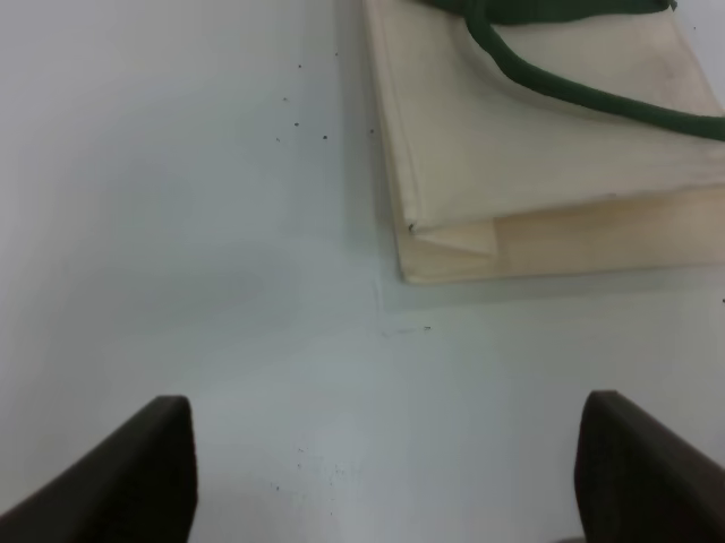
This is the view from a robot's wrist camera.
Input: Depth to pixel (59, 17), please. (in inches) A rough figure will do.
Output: 22 inches
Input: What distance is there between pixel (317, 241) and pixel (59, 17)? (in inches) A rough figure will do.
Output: 12 inches
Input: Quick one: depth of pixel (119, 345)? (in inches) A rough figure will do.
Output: 16 inches
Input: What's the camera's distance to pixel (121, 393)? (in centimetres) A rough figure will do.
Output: 38 centimetres
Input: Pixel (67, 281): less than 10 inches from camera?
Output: No
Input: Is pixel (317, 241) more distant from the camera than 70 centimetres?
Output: No
